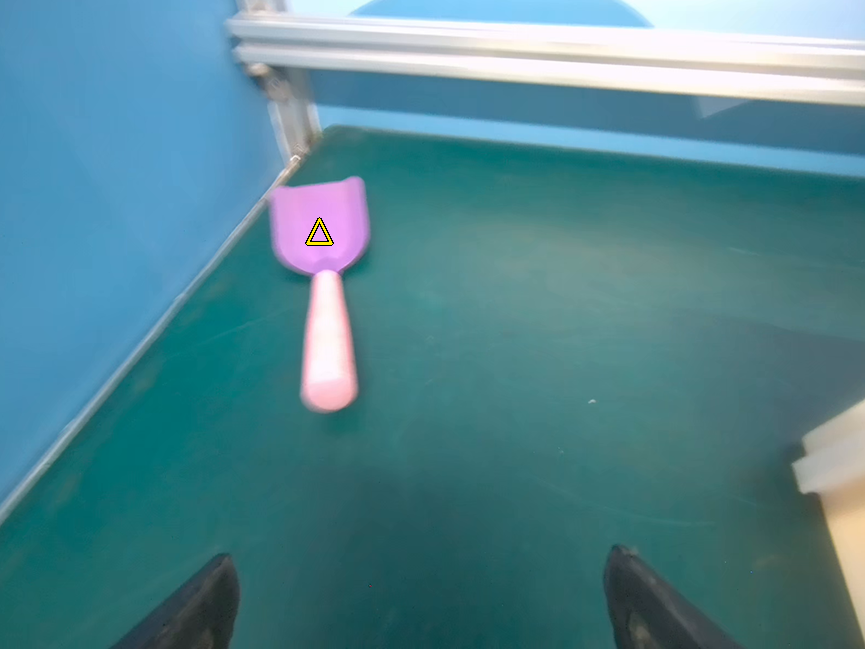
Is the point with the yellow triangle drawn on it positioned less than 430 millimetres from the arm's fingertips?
yes

